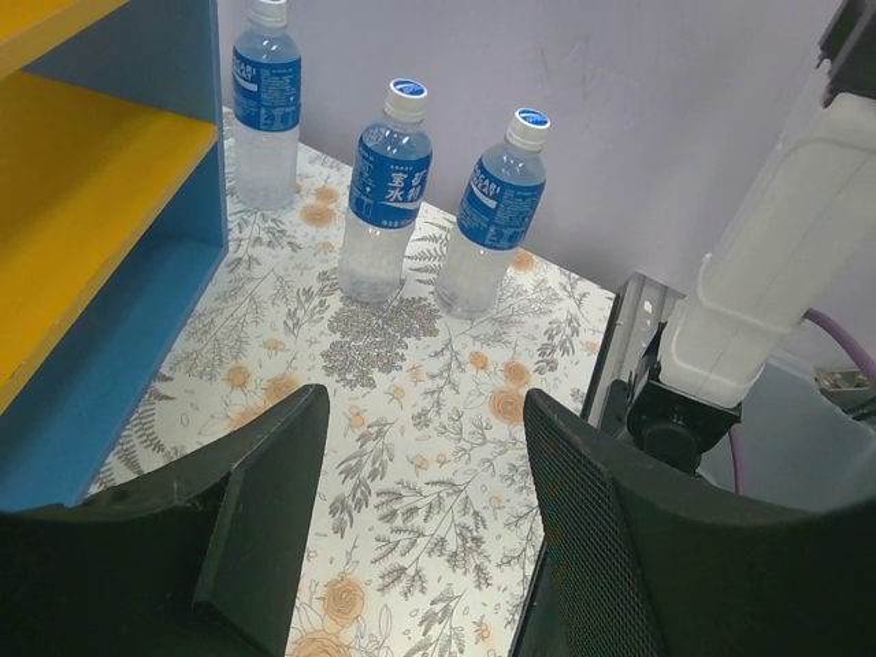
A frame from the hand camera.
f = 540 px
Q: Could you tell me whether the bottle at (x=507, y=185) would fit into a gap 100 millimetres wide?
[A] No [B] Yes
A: B
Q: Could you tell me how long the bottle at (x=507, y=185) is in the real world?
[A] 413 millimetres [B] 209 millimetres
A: B
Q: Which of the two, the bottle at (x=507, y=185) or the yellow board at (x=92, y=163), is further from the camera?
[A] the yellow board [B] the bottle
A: B
